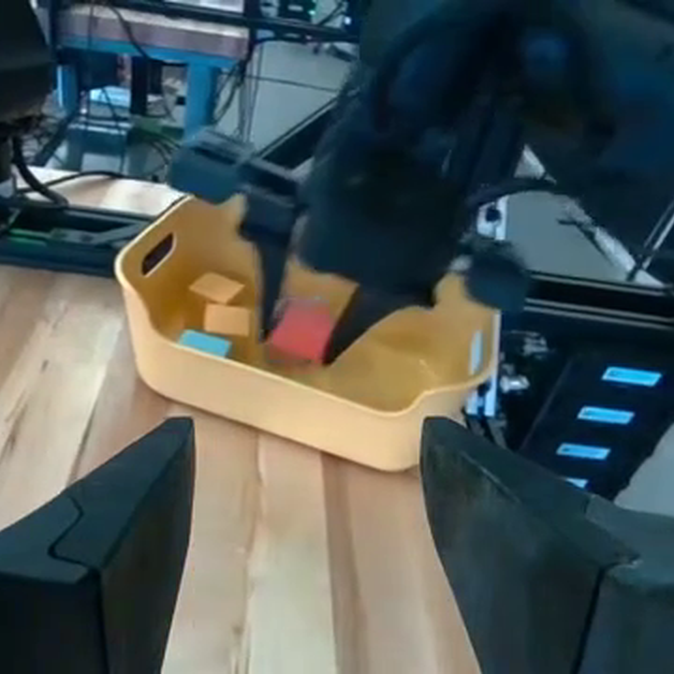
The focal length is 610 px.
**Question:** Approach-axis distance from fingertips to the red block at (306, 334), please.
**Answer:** 23.6 cm

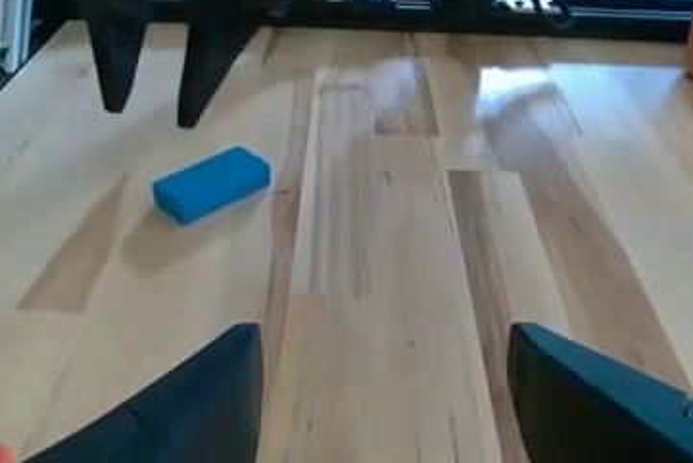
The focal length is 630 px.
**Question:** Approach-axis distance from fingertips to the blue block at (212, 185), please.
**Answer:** 23.7 cm

